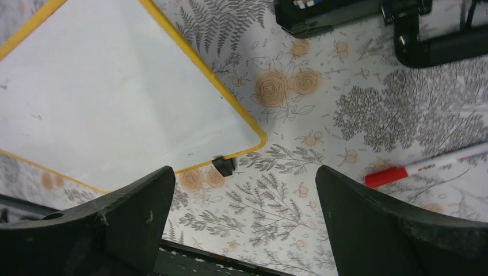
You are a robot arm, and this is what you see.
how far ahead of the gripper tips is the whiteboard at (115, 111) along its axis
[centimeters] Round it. Approximately 9 cm.
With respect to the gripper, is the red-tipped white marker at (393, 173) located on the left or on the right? Right.
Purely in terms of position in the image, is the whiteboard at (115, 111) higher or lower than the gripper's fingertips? Higher.
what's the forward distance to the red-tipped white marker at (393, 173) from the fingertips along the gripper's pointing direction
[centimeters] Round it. Approximately 5 cm.
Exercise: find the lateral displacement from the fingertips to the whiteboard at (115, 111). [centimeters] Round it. 13 cm left.
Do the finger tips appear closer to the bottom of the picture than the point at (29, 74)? Yes.
